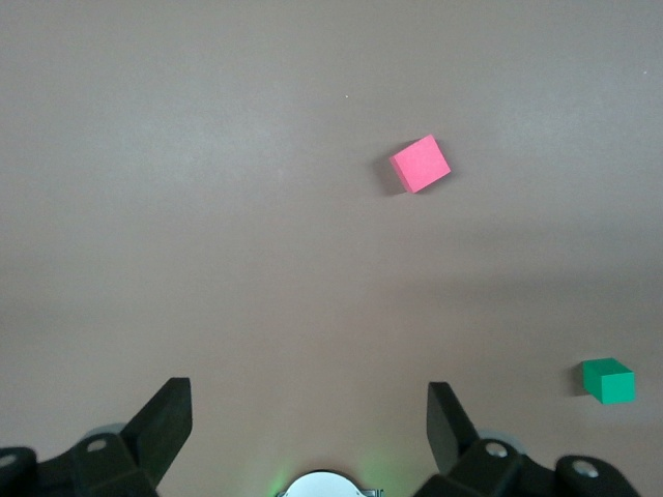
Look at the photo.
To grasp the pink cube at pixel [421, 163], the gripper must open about 67 mm.
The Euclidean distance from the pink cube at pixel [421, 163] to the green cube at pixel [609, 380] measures 446 mm.
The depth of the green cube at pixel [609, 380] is 613 mm.
